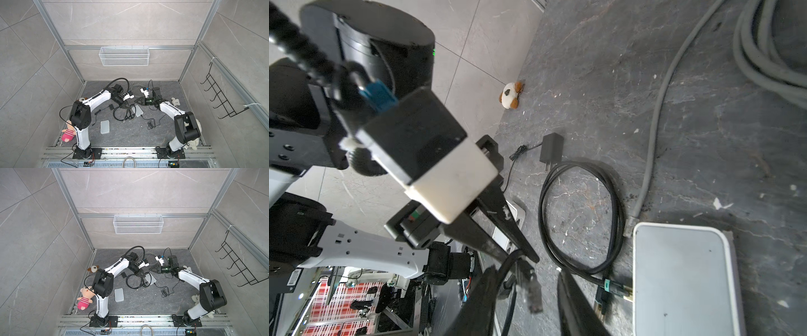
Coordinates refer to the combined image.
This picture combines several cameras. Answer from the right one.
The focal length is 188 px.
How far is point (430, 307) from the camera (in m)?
0.709
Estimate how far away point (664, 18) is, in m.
0.253
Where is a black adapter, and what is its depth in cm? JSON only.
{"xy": [551, 148], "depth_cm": 34.2}
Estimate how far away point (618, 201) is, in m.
0.235
